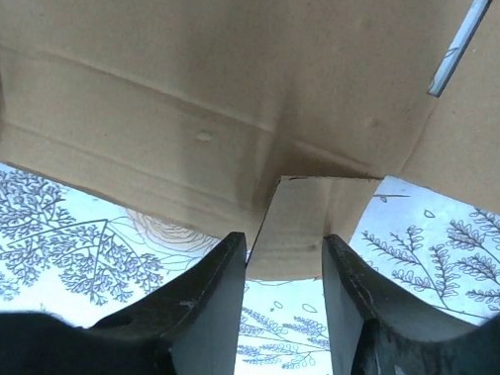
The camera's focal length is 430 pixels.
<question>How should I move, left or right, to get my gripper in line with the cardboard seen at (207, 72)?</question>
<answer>Left</answer>
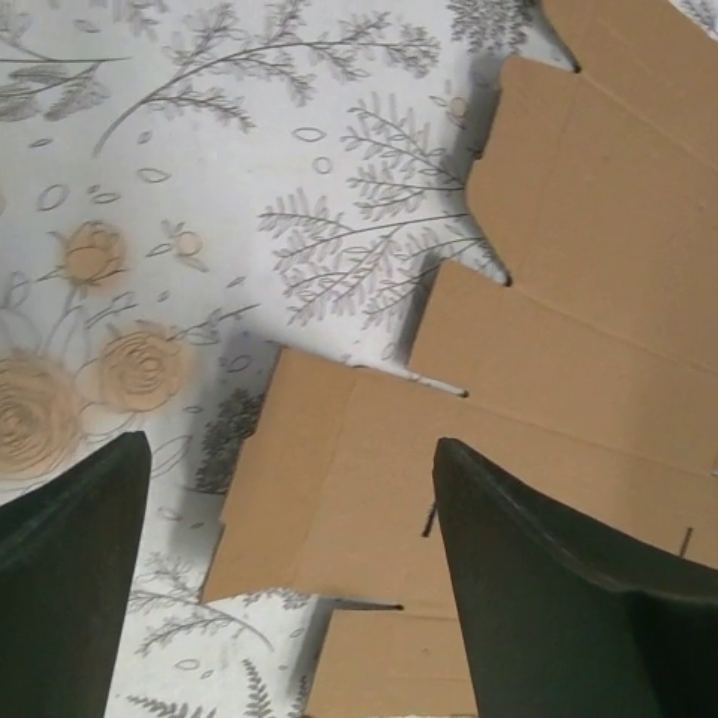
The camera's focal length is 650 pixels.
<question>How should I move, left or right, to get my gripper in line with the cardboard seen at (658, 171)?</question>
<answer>Right</answer>
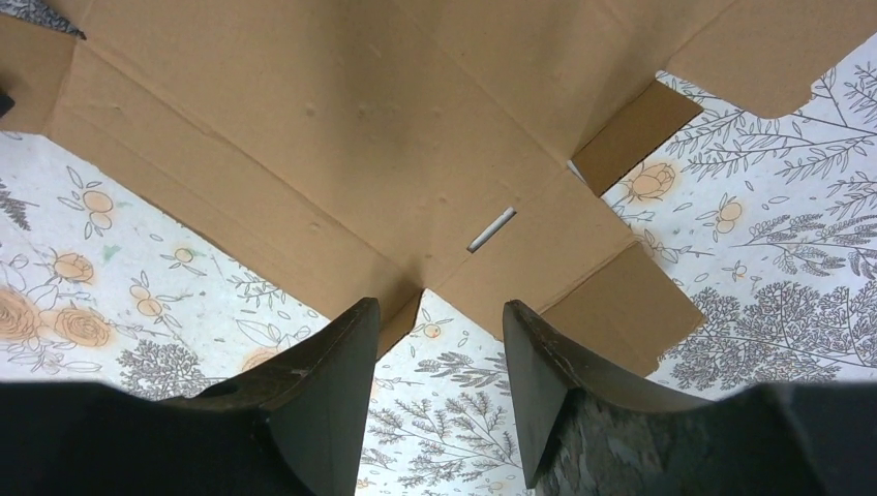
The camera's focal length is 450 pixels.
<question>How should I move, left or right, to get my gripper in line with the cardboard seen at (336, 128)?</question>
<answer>Left</answer>
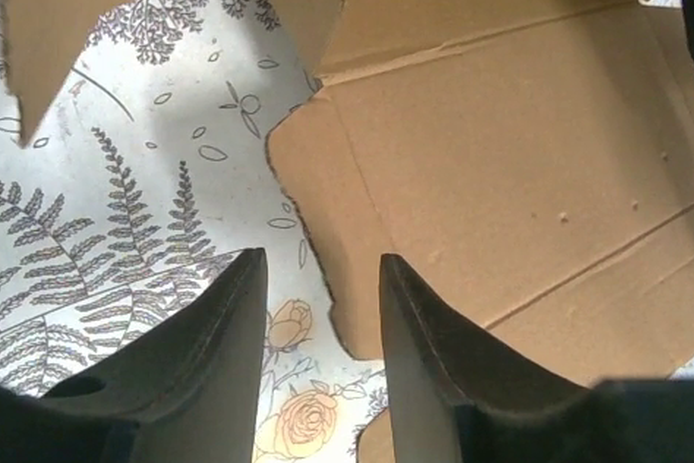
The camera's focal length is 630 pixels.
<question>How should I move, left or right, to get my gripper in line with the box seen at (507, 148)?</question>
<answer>Right</answer>
